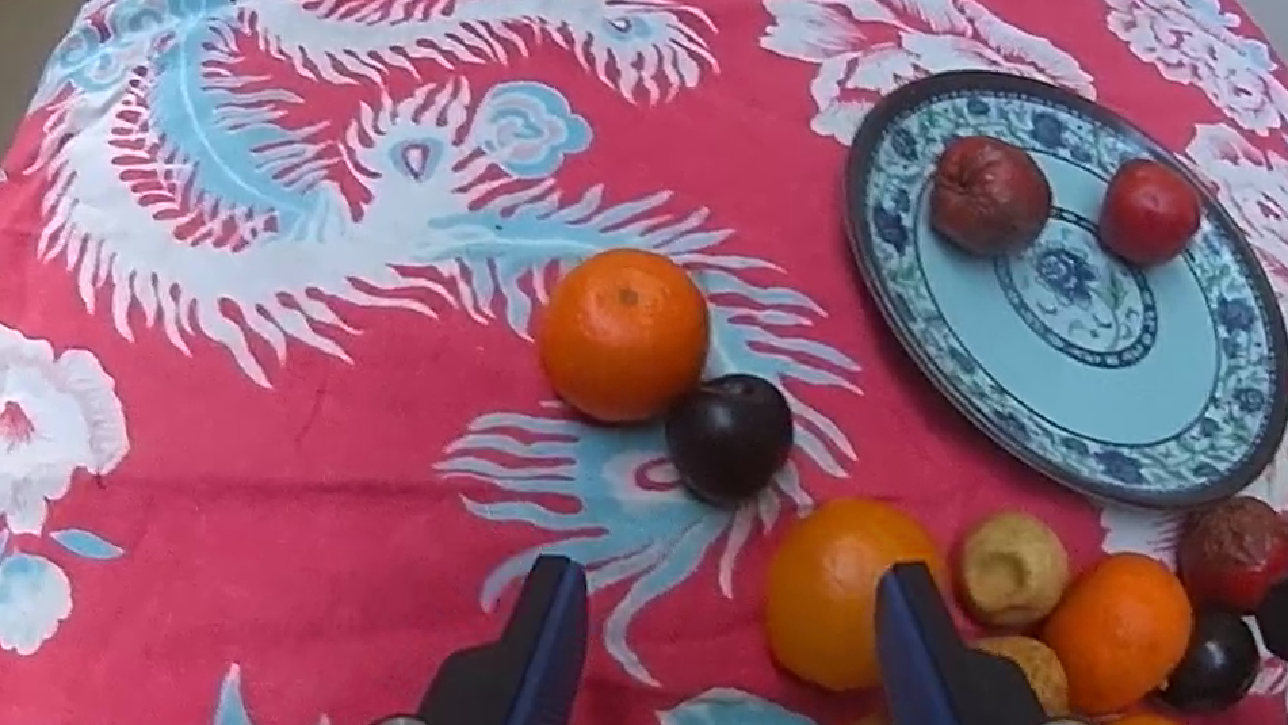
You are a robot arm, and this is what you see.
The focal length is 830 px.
1. If a scanner swept across the photo starting from its left edge, which would it reach first, the tangerine seen at <1116, 630> or the big orange seen at <620, 338>?
the big orange
2. With pixel columns counted from the left edge, is the tangerine seen at <1116, 630>'s column minus the centre column negative or positive?
positive
3. In a NumPy image array indexed as img[row, col] with row 0 at the top, is the row index of the big orange seen at <620, 338> larger than that of the tangerine seen at <1116, 630>?
no
